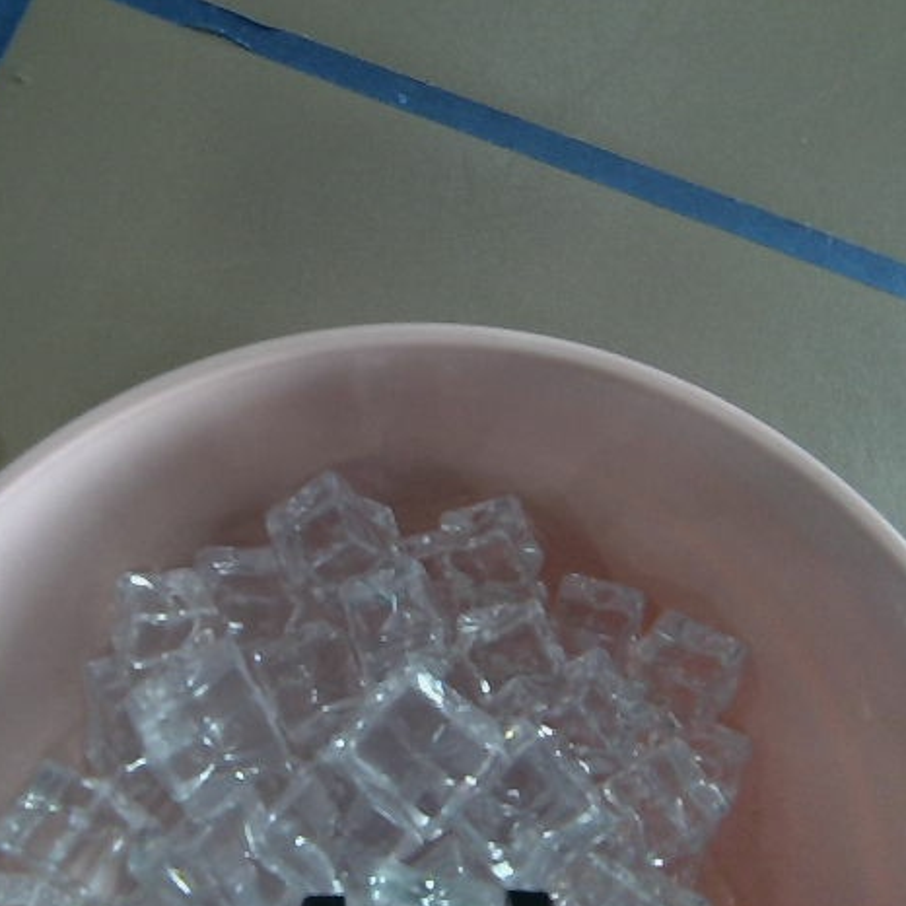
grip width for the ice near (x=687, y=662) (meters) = 0.02
